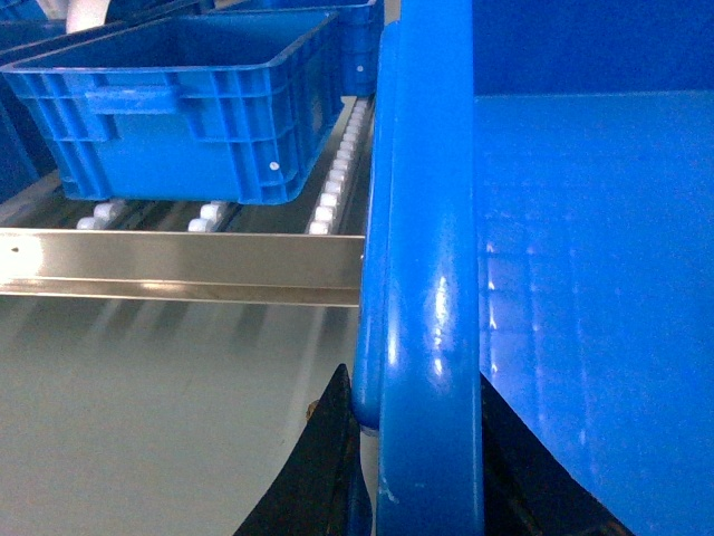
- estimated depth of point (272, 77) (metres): 0.467
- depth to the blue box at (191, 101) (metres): 0.481
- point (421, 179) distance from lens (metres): 0.079
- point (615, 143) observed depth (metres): 0.264
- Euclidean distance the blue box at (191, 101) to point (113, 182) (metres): 0.176
